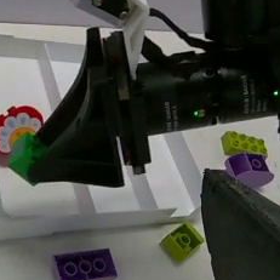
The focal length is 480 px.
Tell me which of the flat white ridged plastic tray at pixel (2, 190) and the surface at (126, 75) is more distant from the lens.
flat white ridged plastic tray at pixel (2, 190)
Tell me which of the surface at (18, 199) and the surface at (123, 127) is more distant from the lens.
surface at (18, 199)
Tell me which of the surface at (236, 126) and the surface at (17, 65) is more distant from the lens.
surface at (236, 126)
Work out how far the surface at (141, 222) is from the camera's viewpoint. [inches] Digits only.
22.0
